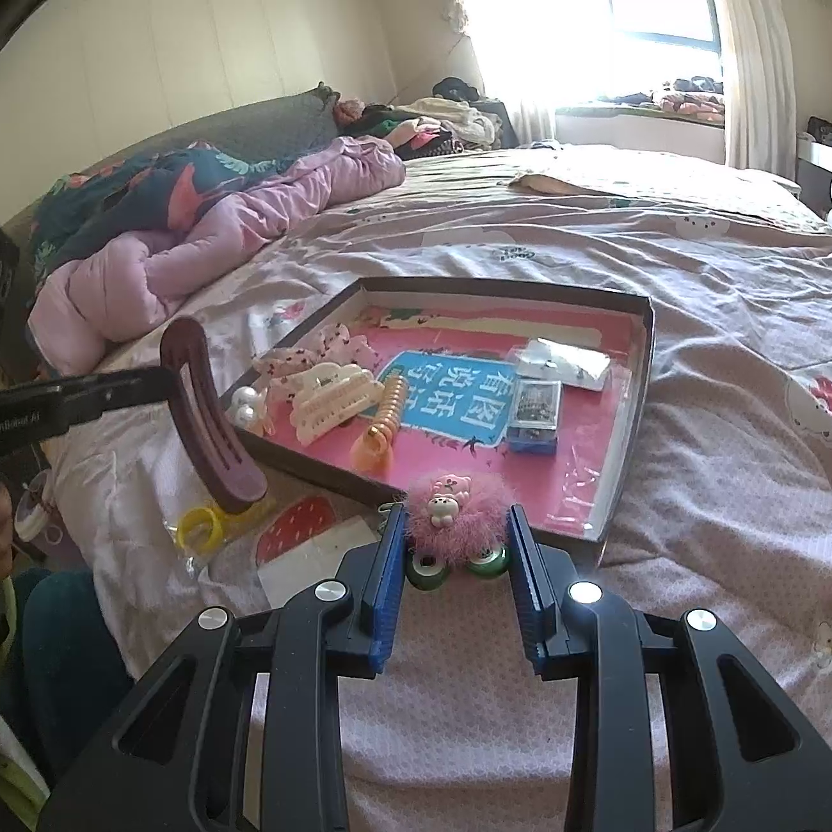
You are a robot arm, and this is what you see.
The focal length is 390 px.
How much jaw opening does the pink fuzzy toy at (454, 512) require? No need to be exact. 28 mm.
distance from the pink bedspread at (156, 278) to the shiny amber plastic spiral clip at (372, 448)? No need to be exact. 761 mm.
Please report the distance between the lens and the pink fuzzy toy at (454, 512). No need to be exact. 109 mm.
